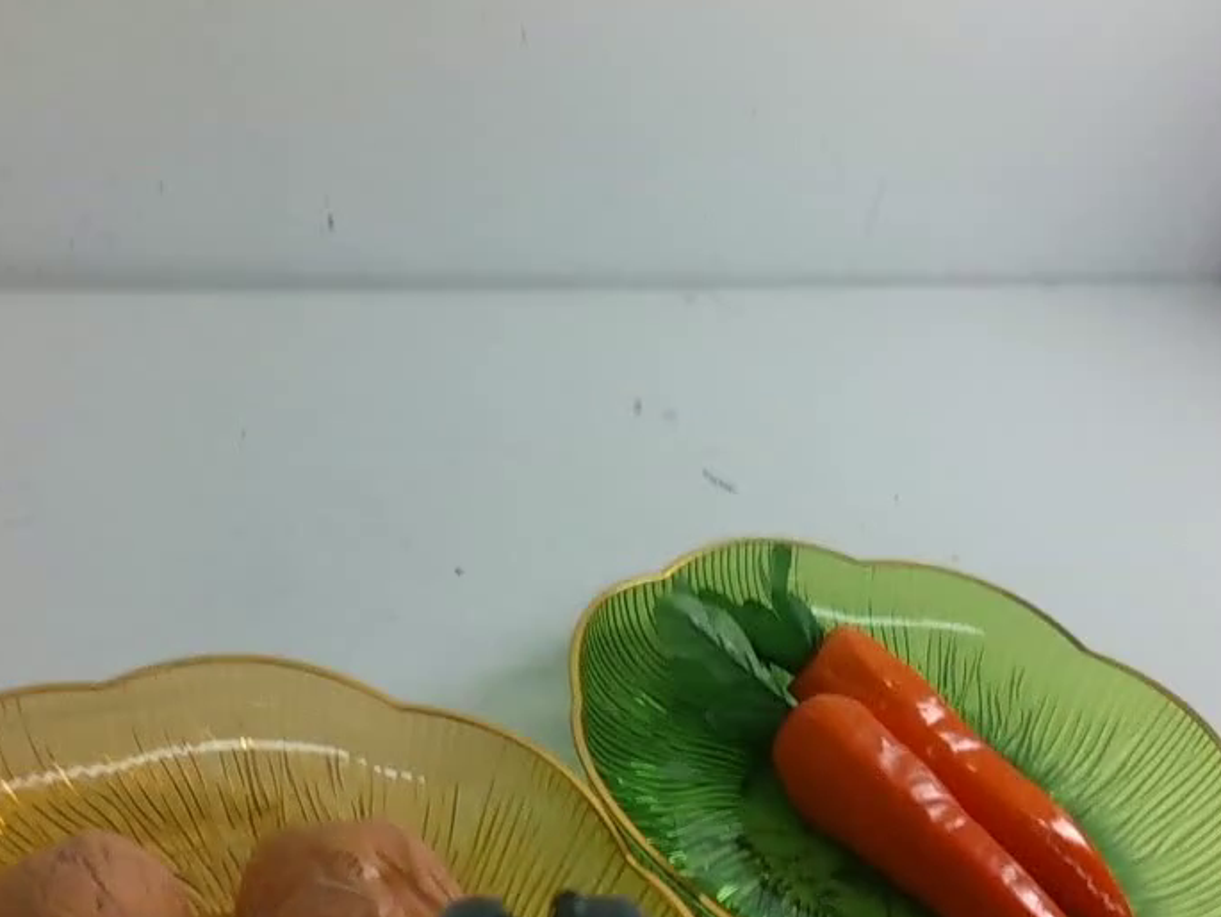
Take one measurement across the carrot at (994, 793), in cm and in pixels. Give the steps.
True span ~ 13.1 cm
Edges: (816, 651), (1127, 899)
Apparent span = sqrt((1127 - 816)**2 + (899 - 651)**2) = 398 px
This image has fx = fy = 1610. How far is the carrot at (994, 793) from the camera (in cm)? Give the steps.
Distance = focal length * true span / apparent span = 1610 * 13.1 / 398 = 53.0 cm
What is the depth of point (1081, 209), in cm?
98.9
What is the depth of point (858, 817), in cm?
52.7
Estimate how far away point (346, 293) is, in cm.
81.0
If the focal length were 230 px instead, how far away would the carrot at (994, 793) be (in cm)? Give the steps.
Distance = focal length * true span / apparent span = 230 * 13.1 / 398 = 7.6 cm
